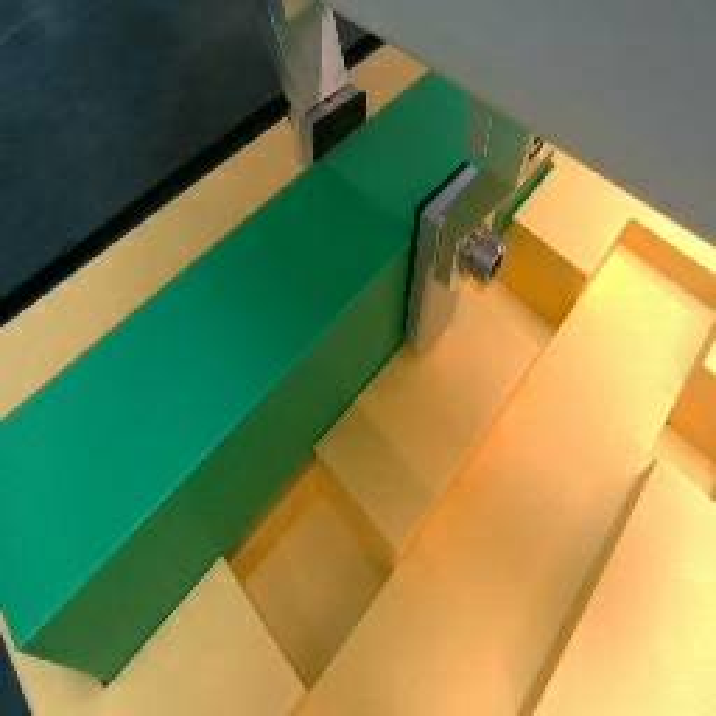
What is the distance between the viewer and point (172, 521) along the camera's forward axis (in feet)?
0.283

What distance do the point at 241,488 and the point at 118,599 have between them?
29 millimetres

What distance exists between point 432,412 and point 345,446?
0.089 ft

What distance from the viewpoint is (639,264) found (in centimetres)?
17.0

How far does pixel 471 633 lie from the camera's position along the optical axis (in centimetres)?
11.5

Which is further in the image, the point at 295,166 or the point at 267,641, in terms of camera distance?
the point at 295,166

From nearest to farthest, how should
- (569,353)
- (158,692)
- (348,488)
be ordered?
(158,692)
(348,488)
(569,353)

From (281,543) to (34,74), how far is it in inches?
8.34

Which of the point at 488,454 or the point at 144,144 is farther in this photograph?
the point at 144,144

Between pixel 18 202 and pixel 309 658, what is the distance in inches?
8.29

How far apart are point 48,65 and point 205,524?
0.214m

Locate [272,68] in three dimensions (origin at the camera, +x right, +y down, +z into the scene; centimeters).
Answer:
(-4.9, -14.0, 27.8)

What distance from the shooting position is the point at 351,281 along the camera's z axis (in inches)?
4.12

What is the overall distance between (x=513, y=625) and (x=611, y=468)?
0.165ft

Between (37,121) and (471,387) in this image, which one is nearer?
(471,387)

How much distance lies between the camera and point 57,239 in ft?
0.720

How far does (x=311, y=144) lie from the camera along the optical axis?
0.426 ft

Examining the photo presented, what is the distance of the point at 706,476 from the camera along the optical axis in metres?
0.148

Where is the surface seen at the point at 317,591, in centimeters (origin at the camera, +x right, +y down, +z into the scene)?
(-1.0, 5.1, 13.0)

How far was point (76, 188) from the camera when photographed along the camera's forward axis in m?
0.223

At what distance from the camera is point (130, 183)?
237 millimetres

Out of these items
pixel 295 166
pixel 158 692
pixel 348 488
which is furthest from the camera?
pixel 295 166

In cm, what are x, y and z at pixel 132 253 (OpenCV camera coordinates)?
(-7.9, -2.9, 15.8)
